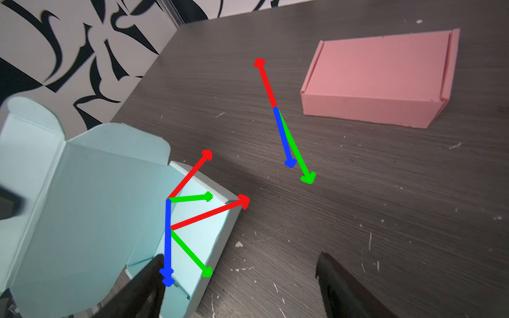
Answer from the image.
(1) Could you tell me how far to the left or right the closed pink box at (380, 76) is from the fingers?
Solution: right: 16.3cm
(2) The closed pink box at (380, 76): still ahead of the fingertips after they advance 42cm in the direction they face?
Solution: no
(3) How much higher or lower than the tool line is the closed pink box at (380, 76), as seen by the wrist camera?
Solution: up: 7.6cm
